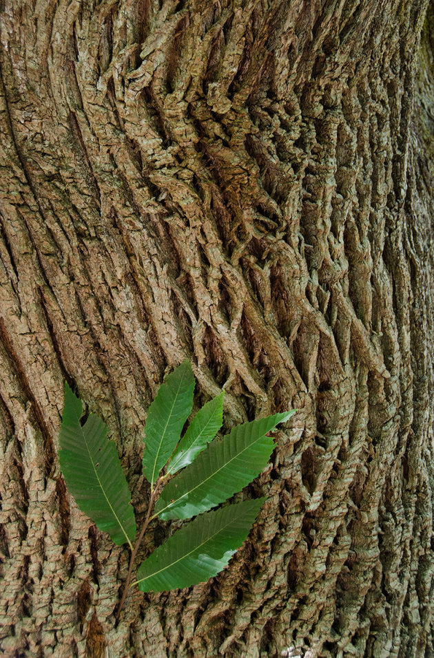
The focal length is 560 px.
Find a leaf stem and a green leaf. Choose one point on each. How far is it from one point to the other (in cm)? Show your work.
Leaf stem: at (138, 545), depth ≈ 52.5 cm
Green leaf: at (94, 471), depth ≈ 51.3 cm
Gap in the image plane ≈ 8.2 cm
Depth gap = 52.5 - 51.3 = 1.2 cm
Total distance = √(gap in the image plane² + depth gap²) = √(8.2² + 1.2²) = 8.3 cm
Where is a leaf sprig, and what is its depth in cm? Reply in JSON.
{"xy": [178, 491], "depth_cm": 52.1}
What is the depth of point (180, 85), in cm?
52.0
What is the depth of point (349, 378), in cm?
60.2
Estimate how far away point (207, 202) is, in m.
0.56
